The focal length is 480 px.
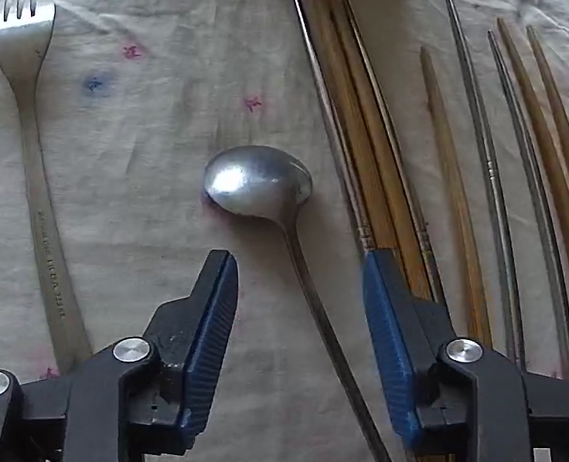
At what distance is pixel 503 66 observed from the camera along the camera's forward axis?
223mm

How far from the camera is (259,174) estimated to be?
158 millimetres

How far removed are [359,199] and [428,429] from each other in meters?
0.11

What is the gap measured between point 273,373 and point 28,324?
7.3cm

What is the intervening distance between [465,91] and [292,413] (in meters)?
0.16

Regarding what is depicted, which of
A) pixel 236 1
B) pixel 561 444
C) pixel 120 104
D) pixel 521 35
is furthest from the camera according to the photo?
pixel 521 35

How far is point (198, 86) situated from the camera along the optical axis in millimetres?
169

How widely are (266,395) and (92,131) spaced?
0.10 meters

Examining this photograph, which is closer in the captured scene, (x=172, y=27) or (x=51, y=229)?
(x=51, y=229)

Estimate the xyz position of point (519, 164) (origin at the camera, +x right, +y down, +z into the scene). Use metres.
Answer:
(0.108, -0.027, 0.201)

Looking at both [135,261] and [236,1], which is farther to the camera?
[236,1]

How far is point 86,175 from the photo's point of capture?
0.475 feet

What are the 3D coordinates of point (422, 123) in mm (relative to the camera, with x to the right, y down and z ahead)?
(58, -44, 192)

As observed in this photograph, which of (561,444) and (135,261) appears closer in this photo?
(561,444)

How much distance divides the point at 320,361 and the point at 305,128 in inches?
3.34

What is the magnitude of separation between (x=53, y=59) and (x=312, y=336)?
13.4 centimetres

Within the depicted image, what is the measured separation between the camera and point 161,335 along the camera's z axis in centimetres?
8.9

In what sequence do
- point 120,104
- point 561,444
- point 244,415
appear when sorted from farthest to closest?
point 120,104, point 244,415, point 561,444

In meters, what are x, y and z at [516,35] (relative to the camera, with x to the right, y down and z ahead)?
(0.138, -0.111, 0.241)

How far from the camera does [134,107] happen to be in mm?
158

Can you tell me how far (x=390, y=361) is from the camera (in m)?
0.09

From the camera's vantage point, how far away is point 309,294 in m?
0.15

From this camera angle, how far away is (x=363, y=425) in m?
0.14
